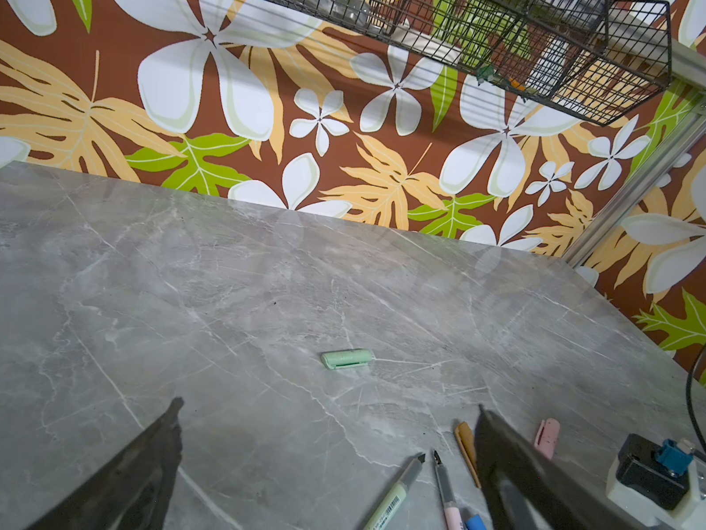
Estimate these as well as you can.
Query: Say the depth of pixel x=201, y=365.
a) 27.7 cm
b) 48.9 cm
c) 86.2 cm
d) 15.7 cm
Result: a)
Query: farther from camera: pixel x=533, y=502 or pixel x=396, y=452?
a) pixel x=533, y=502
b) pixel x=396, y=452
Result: b)
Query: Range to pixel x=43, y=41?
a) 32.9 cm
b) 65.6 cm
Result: a)
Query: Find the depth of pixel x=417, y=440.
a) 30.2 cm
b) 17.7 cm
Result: a)
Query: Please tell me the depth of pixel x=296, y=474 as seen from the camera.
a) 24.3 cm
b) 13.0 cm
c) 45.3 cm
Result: a)
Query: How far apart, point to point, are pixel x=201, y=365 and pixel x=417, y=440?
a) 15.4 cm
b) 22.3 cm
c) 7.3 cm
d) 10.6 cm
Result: b)
